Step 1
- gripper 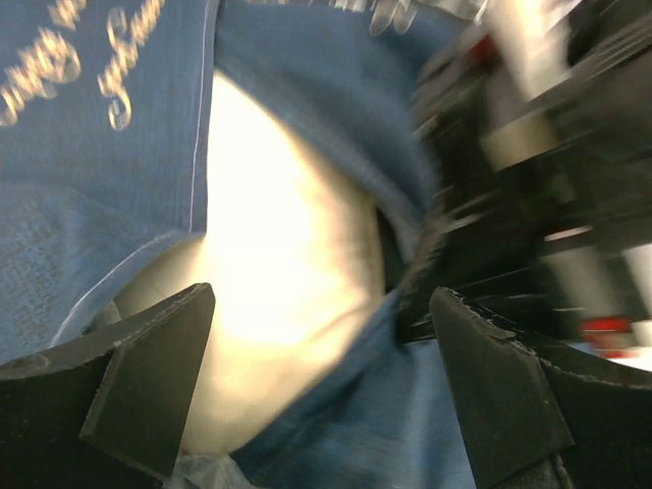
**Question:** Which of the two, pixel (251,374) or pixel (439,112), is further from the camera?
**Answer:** Pixel (251,374).

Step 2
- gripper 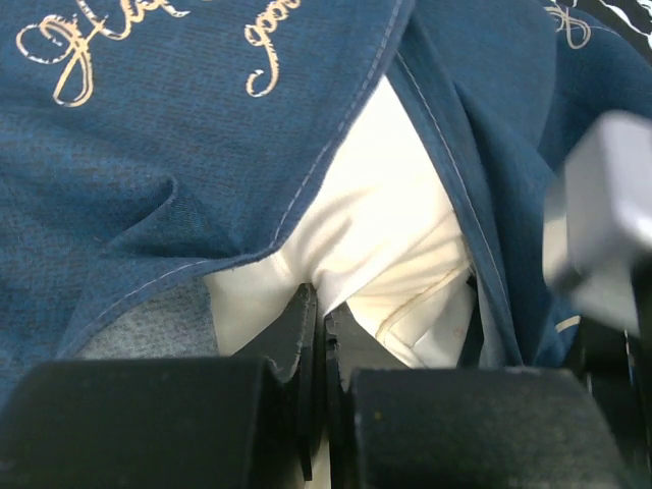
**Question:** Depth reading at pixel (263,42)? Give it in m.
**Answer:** 0.177m.

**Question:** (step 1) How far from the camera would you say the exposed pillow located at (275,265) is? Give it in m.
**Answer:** 0.183m.

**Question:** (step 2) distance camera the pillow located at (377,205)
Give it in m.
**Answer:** 0.164m.

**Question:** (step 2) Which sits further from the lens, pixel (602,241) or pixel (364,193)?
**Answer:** Pixel (364,193).

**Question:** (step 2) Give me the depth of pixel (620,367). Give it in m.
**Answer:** 0.112m.

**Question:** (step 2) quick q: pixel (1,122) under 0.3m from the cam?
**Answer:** Yes.

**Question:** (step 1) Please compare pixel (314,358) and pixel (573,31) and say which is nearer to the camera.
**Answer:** Pixel (573,31).

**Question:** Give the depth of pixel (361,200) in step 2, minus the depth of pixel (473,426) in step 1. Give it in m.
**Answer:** 0.052m.

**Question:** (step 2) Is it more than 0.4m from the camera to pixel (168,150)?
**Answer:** No.

